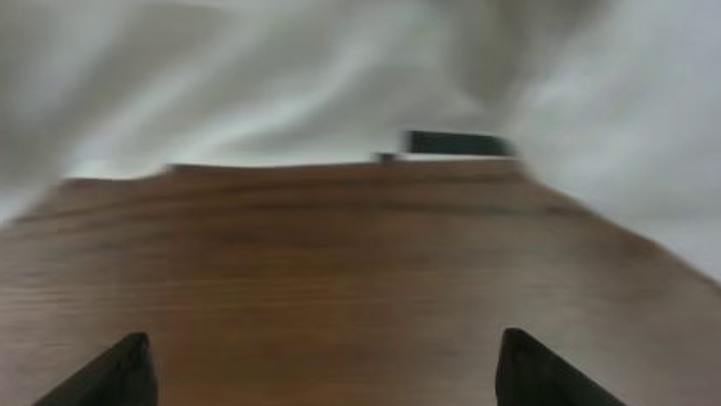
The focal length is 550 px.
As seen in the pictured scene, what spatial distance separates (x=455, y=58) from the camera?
0.129m

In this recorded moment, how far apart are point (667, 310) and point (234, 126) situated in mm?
136

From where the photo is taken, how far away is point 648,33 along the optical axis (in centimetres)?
12.9

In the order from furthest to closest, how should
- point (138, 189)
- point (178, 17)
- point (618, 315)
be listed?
point (618, 315) > point (138, 189) > point (178, 17)

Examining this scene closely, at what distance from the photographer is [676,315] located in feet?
0.558

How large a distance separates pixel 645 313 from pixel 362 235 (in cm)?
8.9

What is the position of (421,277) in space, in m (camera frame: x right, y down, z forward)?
(0.017, 0.021, 0.159)

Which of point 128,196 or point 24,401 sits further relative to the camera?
point 24,401

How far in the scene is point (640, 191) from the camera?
0.489 feet

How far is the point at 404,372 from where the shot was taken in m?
0.176

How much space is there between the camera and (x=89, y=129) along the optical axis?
131 mm

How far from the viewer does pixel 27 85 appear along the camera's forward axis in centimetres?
12.5

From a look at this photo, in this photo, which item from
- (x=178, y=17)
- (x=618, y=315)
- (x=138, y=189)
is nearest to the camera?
(x=178, y=17)

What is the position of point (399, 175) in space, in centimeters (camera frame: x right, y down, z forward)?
(1.0, -0.7, 14.3)

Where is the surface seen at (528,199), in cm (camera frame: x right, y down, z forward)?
(4.4, -0.1, 14.9)

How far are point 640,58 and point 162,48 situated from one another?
4.44 inches

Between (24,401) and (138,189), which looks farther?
(24,401)

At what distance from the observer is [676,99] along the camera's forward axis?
137 mm

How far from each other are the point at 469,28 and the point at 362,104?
0.100 feet

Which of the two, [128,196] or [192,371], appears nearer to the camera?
[128,196]

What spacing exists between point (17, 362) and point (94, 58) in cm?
10.2

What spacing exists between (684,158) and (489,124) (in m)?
0.053

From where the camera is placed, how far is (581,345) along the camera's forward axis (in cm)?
17.4
